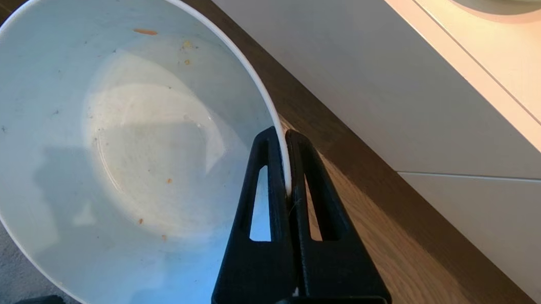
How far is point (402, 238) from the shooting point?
0.712 meters

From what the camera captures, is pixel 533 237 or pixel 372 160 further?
pixel 372 160

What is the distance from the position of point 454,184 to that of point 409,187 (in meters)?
0.249

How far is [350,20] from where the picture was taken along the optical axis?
33.4 centimetres

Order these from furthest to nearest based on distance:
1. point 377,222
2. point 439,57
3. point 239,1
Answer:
point 377,222 → point 239,1 → point 439,57

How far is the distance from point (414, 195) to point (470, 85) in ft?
1.541

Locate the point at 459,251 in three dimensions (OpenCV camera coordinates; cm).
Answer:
(40.7, 21.5, 73.0)

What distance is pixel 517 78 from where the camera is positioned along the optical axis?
0.296 m

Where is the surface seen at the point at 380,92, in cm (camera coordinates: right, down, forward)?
(13.3, -7.3, 41.0)

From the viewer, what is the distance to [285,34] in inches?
18.37

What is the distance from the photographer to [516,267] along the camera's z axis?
0.558 meters

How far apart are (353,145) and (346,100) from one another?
0.217 metres

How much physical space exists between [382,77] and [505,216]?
25.2 centimetres

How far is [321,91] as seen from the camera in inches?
21.28

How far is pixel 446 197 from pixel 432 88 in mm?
269

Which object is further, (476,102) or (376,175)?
(376,175)

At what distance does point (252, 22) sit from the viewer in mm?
514

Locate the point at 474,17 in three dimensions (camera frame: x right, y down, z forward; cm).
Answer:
(17.6, -11.7, 29.2)

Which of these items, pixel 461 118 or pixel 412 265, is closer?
pixel 461 118

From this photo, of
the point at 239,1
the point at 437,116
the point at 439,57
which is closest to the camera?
the point at 439,57

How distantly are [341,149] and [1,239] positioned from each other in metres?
0.671

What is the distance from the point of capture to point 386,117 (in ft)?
1.478

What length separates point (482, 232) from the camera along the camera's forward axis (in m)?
0.540
